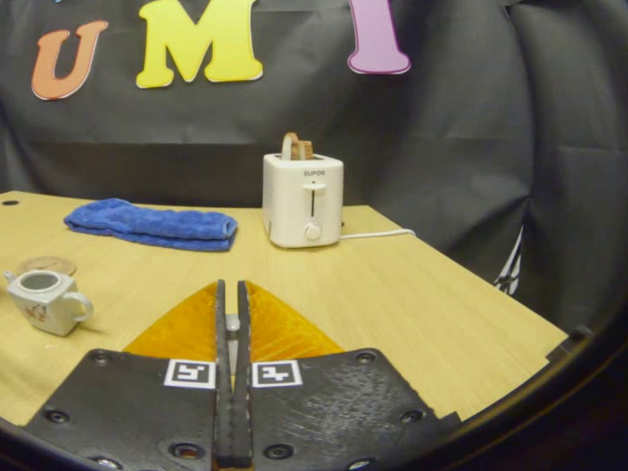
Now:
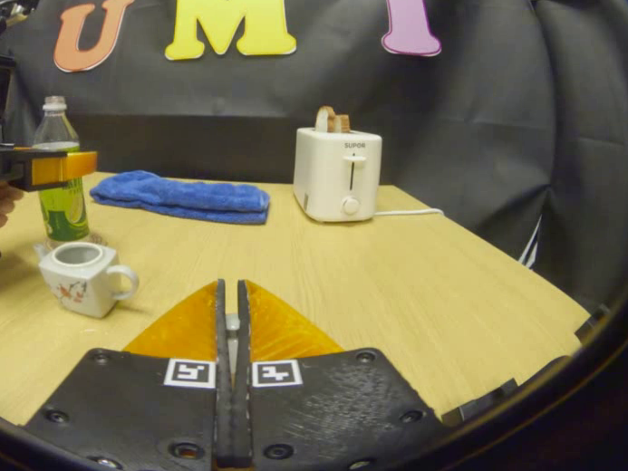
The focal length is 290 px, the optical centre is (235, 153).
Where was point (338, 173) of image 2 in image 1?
[299, 200]
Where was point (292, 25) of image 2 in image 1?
[258, 50]
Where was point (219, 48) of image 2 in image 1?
[188, 75]
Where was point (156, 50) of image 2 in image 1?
[127, 78]
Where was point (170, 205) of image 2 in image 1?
[139, 233]
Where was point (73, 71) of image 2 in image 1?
[50, 98]
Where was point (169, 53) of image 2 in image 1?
[139, 81]
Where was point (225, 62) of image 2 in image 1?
[193, 89]
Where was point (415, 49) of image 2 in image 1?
[383, 68]
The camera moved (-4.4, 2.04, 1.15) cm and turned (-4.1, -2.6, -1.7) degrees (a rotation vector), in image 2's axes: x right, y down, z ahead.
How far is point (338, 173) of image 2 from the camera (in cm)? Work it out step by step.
In image 1: (299, 200)
Lens distortion: too large to triangulate
Estimated depth ≈ 44.3 cm
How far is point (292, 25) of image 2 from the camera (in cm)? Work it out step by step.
In image 1: (258, 50)
Lens distortion: too large to triangulate
Estimated depth ≈ 65.2 cm
